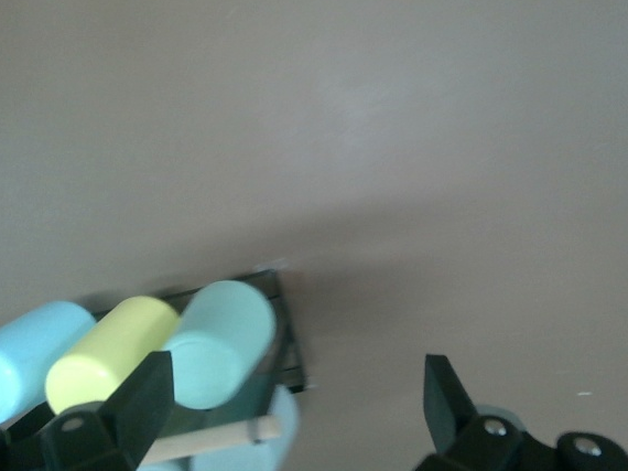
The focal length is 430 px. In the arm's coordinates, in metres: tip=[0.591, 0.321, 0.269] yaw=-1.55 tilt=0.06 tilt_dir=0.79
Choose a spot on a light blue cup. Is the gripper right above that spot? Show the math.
Light blue cup: pixel (224, 333)
Going straight down, the gripper lands at: (328, 246)
Gap right in the image ≈ -0.066 m
Gap up in the image ≈ -0.036 m
Image right, in the arm's axes = (cos(yaw), sin(yaw)) = (cos(-1.55), sin(-1.55)) = (0.021, -1.000)
Image up, in the arm's axes = (-sin(yaw), cos(yaw)) = (1.000, 0.021)
Move = gap right × image right + gap up × image up = -0.066 × (0.021, -1.000) + (-0.036) × (1.000, 0.021) = (-0.037, 0.065) m
New position = tip + move = (0.591, 0.321) + (-0.037, 0.065) = (0.554, 0.386) m
Length of the move = √((-0.037)² + 0.065²) = 0.075 m
Lined up (within 0.02 m)? 0.075 ≥ 0.02, so no
